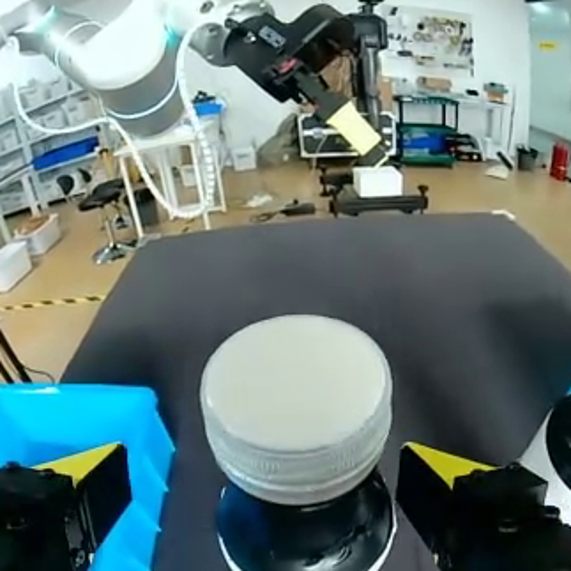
Question: If my eyes are on the cap seen at (294, 396) and I'm where the camera is, should I glance right or left to spot the bottle seen at (566, 455)?
Answer: right

Question: If the wrist camera were aimed at the bottle seen at (566, 455), which way should it pan to aim at the cap seen at (294, 396), left or right?
Answer: left

Question: Suppose a depth-based mist overlay is applied to the picture. Which of the bottle seen at (566, 455) or the cap seen at (294, 396) would be hidden more by the mist?
Answer: the bottle

Question: Which would a lidar pulse from the camera bounce back from sooner: the cap seen at (294, 396) or the bottle seen at (566, 455)?
Answer: the cap

